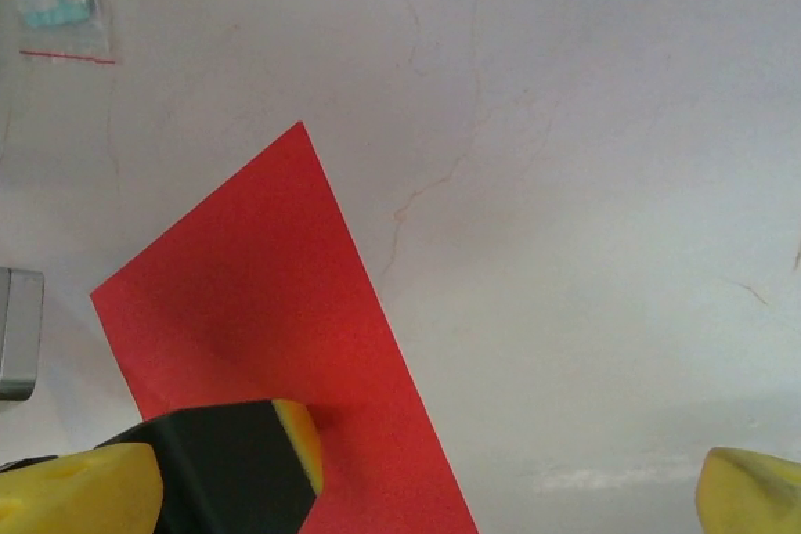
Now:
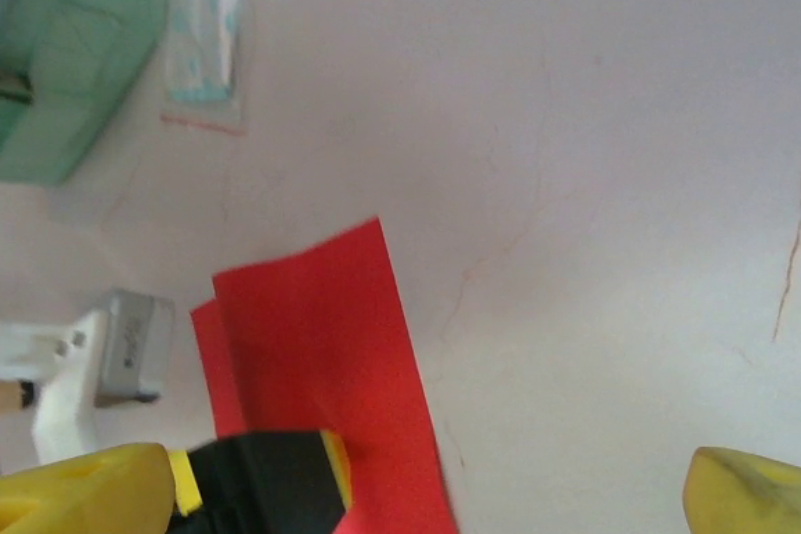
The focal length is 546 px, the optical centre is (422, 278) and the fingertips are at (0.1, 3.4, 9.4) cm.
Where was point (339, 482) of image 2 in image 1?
[304, 461]
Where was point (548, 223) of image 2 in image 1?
[495, 138]
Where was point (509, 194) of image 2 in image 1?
[443, 104]
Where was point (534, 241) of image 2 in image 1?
[479, 163]
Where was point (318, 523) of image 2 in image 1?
[281, 517]
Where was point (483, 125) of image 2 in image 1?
[402, 14]
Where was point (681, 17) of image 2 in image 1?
out of view
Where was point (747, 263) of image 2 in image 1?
[757, 173]
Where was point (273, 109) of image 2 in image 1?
[145, 26]
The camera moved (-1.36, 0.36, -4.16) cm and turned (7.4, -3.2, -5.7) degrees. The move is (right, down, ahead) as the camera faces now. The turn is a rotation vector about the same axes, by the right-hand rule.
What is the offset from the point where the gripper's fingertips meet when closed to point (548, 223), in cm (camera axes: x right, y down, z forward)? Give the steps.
In image 1: (495, 138)
Lens distortion: small
With the camera's turn undone = (495, 138) rotated by (-7.4, 3.2, 5.7) degrees = (534, 219)
Disparity in x = 534 − 548 = -14 px
Pixels from centre = 534 − 422 = 112 px
Depth = (focal length × move right − pixels from centre × move ahead) ÷ disparity = (546 × (-1.36) − 112 × (-4.16)) ÷ (-14) = (-742.56 − (-465.92)) ÷ (-14) = -276.64 ÷ (-14) = 19.8 cm
Right of the camera = (x − centre x) × depth ÷ focal length = (548 − 422) × 19.8 ÷ 546 = 4.6 cm
Down from the camera = (y − centre y) × depth ÷ focal length = (223 − 278) × 19.8 ÷ 546 = -2.0 cm
Offset = (right, down, depth) − fingertips = (4.6, -2.0, 19.8) − (0.1, 3.4, 9.4) = (4.5, -5.4, 10.4) cm
Between the fingers? no
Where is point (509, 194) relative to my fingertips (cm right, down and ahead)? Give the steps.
In image 1: (443, 104)
Lens distortion: small
With the camera's turn undone = (443, 104) rotated by (-7.4, 3.2, 5.7) degrees = (486, 183)
Disparity in x = 486 − 509 = -23 px
Pixels from centre = 486 − 422 = 64 px
Depth = (focal length × move right − pixels from centre × move ahead) ÷ disparity = (546 × (-1.36) − 64 × (-4.16)) ÷ (-23) = (-742.56 − (-266.24)) ÷ (-23) = -476.32 ÷ (-23) = 20.7 cm
Right of the camera = (x − centre x) × depth ÷ focal length = (509 − 422) × 20.7 ÷ 546 = 3.3 cm
Down from the camera = (y − centre y) × depth ÷ focal length = (194 − 278) × 20.7 ÷ 546 = -3.2 cm
Offset = (right, down, depth) − fingertips = (3.3, -3.2, 20.7) − (0.1, 3.4, 9.4) = (3.2, -6.6, 11.3) cm
Between the fingers? no
